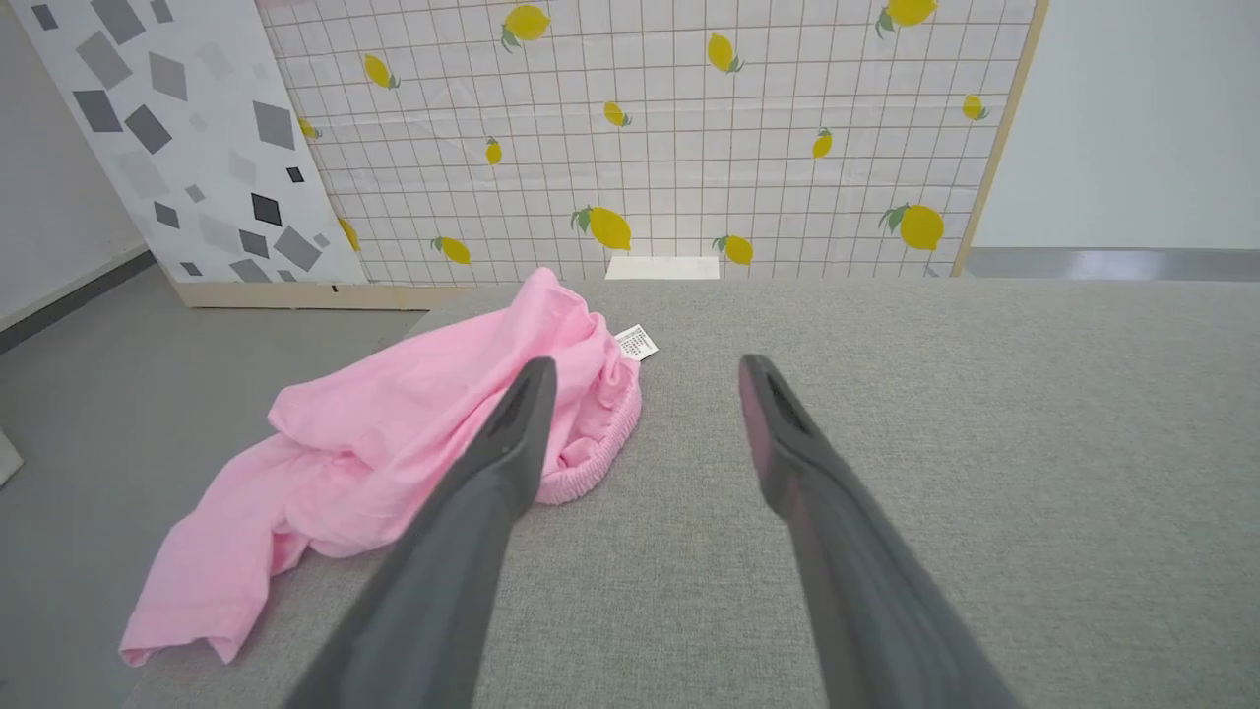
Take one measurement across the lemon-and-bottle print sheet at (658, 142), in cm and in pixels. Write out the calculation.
Physical size ≈ 124.5 cm
Edges: (309, 142), (994, 142)
Size in the image = 994 − 309 = 685 px
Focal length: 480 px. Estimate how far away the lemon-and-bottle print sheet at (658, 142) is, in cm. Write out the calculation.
Distance = focal length × physical size / size in the image = 480 × 124.5 / 685 = 87.2 cm
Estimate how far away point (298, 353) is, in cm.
106.6
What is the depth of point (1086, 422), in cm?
27.2
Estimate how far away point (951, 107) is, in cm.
76.4
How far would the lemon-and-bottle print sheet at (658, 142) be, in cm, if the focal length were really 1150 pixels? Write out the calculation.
Distance = focal length × physical size / size in the image = 1150 × 124.5 / 685 = 209.0 cm
